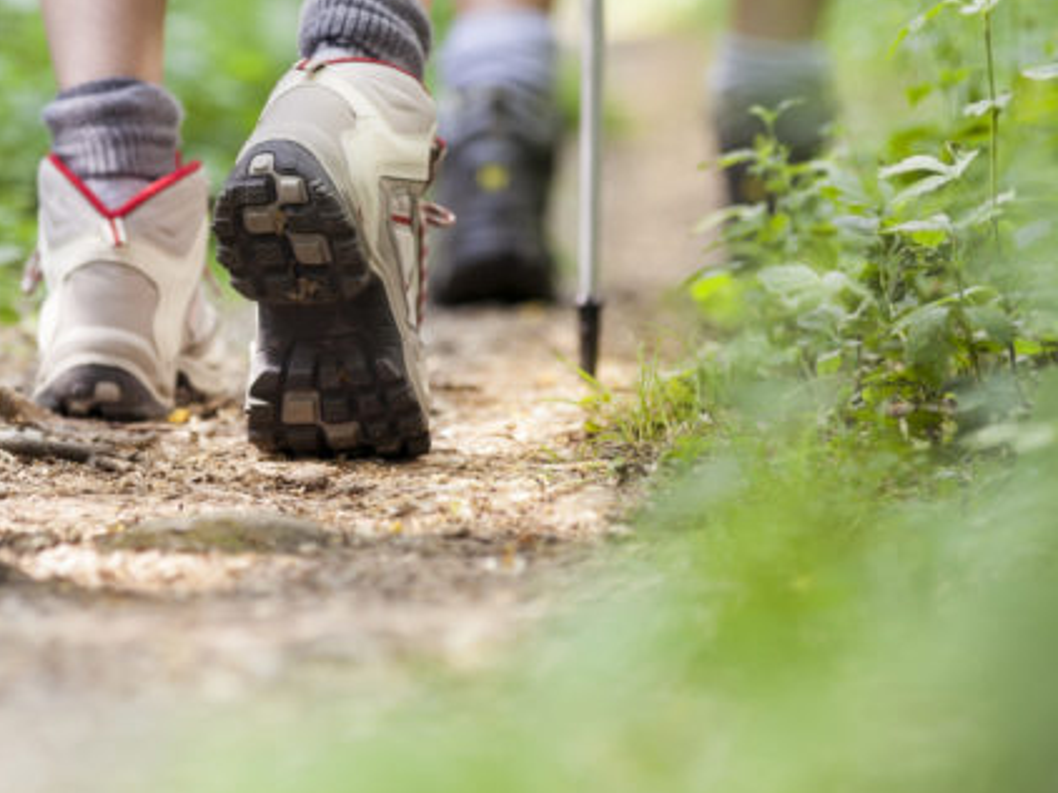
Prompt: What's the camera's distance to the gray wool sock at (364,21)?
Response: 1.70 m

